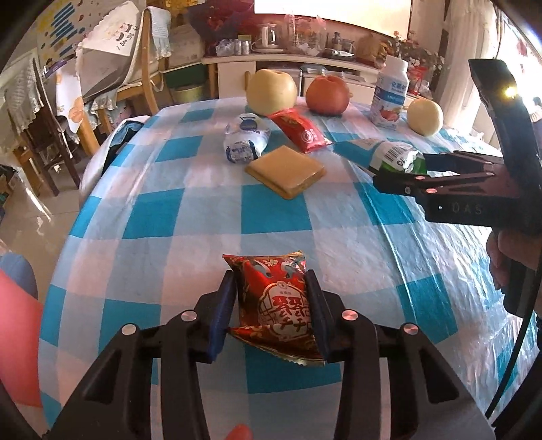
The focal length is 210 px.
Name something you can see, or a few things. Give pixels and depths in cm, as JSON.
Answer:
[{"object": "red patterned snack wrapper", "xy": [278, 301], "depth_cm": 9.4}]

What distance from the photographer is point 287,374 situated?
0.097 meters

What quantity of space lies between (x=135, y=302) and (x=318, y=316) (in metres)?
0.123

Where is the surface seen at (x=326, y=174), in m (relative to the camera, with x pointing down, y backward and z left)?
(-0.050, -0.205, -0.055)

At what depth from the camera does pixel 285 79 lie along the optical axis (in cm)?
25.1

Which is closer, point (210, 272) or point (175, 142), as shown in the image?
point (210, 272)

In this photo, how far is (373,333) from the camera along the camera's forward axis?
2.45 inches

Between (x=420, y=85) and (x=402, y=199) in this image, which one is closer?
(x=402, y=199)

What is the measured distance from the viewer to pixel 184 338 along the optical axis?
0.200 feet

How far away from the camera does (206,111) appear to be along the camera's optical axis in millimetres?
316

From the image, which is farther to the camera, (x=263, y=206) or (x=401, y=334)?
(x=263, y=206)

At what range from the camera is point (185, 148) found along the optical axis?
0.234 m

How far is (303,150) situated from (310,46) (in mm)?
1278

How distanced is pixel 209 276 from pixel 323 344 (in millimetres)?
91

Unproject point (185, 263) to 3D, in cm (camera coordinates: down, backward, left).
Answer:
(2.9, -13.9, 6.3)

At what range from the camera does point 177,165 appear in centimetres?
21.2

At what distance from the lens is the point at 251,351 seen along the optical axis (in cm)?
10.5

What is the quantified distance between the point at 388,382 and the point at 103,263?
23.2 cm
